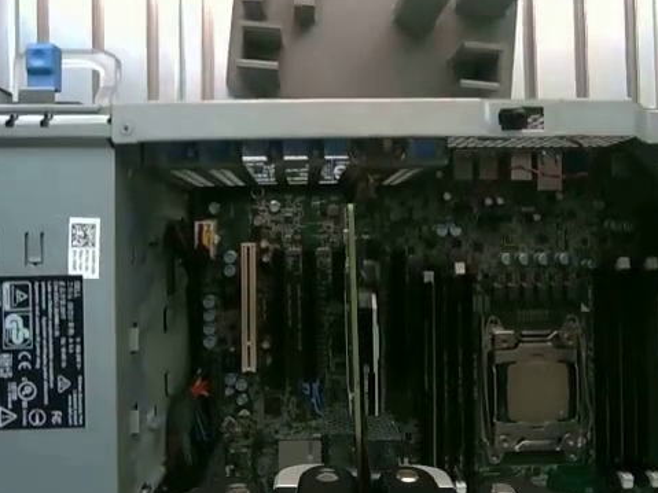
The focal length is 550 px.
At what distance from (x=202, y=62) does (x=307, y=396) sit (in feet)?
0.819

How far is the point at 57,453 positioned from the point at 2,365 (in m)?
0.044

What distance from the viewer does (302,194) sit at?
1.242 ft

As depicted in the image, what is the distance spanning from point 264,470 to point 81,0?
1.180 feet

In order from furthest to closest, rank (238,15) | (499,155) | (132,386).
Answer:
1. (238,15)
2. (499,155)
3. (132,386)

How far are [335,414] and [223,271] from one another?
4.92 inches

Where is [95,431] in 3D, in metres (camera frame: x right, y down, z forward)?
(-0.099, 0.078, 0.229)

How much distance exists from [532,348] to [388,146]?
0.199 metres

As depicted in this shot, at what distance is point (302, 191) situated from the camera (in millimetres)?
378

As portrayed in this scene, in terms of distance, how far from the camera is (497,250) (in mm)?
384

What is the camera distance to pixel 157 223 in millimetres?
295

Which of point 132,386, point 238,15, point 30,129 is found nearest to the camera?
point 30,129

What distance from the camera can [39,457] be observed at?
22.7cm

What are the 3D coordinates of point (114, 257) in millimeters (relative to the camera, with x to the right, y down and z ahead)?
(-91, 5, 229)

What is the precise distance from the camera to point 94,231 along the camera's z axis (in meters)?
0.227

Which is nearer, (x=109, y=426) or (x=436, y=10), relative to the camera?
(x=109, y=426)

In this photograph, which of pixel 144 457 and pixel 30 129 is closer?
pixel 30 129

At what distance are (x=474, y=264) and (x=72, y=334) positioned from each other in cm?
26.3

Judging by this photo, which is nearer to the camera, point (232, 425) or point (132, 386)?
point (132, 386)

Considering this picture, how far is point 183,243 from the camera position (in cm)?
31.6

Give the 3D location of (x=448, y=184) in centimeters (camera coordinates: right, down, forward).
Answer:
(8.3, -4.3, 37.9)

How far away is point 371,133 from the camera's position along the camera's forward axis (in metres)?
0.228

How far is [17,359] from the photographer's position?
0.742 ft
